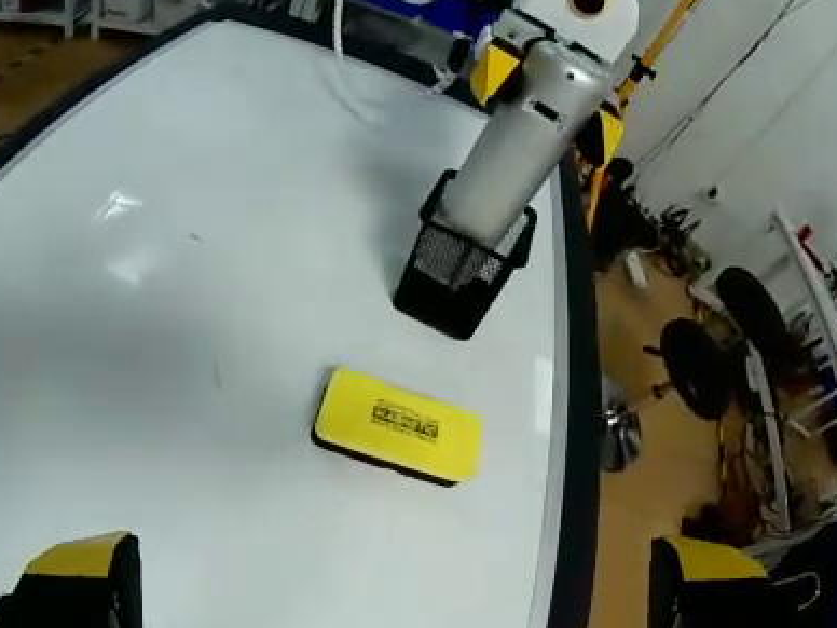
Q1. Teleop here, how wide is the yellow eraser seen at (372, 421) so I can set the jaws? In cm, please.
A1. 5.3 cm

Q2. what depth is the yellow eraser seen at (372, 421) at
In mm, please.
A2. 287 mm

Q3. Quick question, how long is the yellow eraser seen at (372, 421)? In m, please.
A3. 0.111 m

